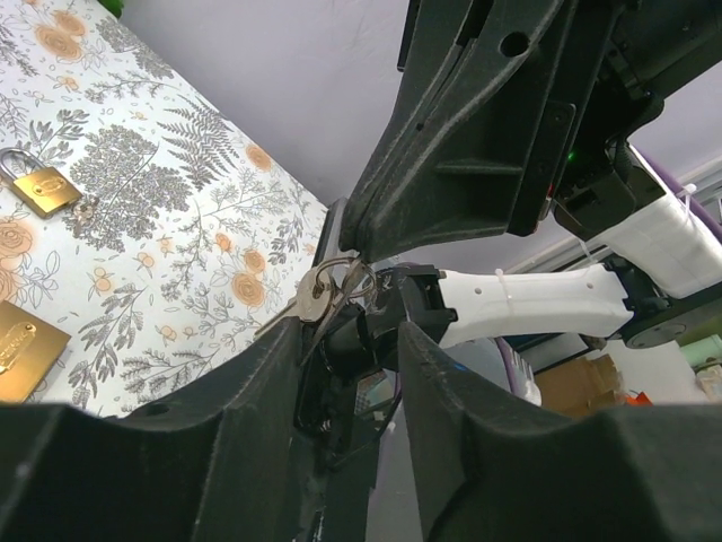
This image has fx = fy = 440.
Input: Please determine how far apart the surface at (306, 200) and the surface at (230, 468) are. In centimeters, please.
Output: 57.0 centimeters or so.
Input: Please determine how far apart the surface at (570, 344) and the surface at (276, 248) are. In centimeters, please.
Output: 222.3 centimeters or so.
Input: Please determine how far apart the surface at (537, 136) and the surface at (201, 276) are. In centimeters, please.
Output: 33.6 centimeters or so.
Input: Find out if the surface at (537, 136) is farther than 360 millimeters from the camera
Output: No.
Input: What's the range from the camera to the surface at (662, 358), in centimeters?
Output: 216.4 centimeters, roughly.
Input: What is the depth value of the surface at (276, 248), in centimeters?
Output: Approximately 51.8 centimeters.
